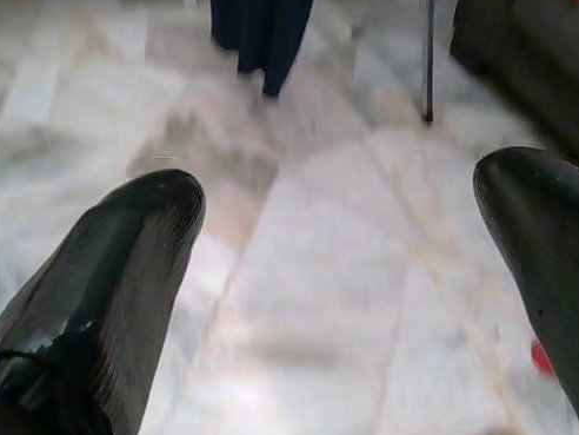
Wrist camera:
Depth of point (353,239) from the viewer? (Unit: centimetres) It's roughly 98.2 centimetres from the lens.
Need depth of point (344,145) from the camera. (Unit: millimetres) The depth is 1134 millimetres.
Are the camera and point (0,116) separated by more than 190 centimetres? no
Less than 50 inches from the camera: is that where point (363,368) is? yes
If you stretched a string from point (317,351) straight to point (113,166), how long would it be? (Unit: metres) Around 0.576 metres.
